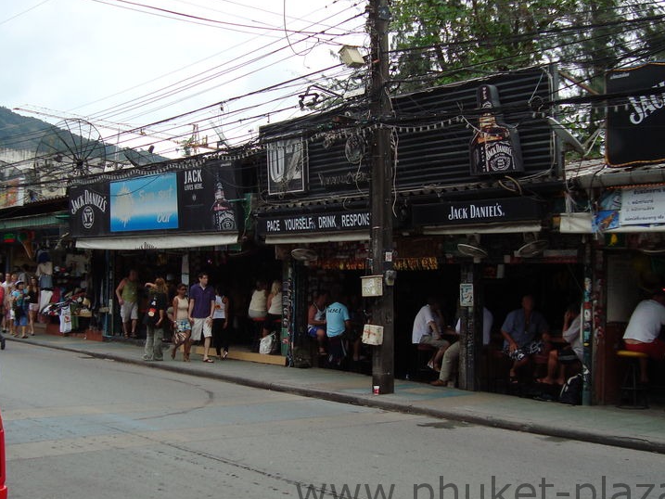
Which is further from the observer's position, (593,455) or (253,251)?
(253,251)

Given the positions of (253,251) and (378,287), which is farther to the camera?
(253,251)

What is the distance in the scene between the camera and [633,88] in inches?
442

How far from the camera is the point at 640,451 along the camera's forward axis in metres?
9.50

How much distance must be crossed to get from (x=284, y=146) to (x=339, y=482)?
35.6ft

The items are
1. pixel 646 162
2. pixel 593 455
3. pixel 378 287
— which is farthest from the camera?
pixel 378 287

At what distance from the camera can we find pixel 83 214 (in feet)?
76.9

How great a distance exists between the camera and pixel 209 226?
60.7 ft

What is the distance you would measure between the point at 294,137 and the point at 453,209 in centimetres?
404

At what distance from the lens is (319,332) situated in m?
16.7

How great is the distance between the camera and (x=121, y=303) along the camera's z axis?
2258cm

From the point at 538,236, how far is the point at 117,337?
14.9 m

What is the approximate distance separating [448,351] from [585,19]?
11486 mm

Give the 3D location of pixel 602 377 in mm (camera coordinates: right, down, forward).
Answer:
(4378, 2071, 12365)

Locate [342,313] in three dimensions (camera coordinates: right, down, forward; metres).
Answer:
(0.21, 1.37, 16.05)

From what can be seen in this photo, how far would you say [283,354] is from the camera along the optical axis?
1754 cm

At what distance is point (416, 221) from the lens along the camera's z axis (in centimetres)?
1380

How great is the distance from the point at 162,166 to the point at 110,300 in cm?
544

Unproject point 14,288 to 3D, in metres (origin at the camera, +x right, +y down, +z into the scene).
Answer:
(-10.74, 1.33, 25.09)

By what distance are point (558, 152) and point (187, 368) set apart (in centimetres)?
922

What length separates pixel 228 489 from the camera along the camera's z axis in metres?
6.97

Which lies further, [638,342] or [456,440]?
[638,342]

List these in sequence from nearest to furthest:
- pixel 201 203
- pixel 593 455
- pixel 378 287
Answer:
pixel 593 455, pixel 378 287, pixel 201 203
